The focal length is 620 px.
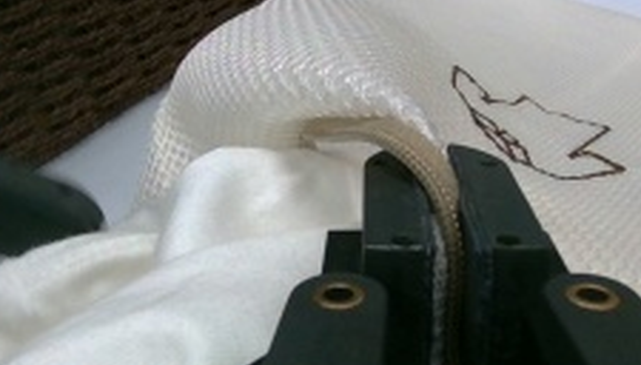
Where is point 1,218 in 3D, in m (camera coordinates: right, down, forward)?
(-0.073, 0.008, 0.150)

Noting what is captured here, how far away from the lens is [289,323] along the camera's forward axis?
67 mm

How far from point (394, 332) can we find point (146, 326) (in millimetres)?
34

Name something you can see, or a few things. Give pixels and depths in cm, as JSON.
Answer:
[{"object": "small brown outline drawing", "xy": [531, 129], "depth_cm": 26.4}]

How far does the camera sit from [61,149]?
0.310 meters

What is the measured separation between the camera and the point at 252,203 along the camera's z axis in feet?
0.388

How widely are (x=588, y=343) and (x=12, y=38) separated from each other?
27.6 centimetres

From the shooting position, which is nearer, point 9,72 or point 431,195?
point 431,195

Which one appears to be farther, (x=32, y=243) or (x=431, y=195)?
(x=32, y=243)

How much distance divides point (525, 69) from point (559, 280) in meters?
0.243

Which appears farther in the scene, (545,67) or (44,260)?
(545,67)

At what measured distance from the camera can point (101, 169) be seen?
30.0 cm

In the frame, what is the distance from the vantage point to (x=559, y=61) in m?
0.298

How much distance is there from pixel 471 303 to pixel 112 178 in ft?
0.792

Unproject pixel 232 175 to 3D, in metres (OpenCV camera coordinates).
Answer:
(-0.017, -0.001, 0.125)

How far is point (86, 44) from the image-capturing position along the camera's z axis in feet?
0.984

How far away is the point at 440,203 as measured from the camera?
0.092m

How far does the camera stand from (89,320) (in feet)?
0.300
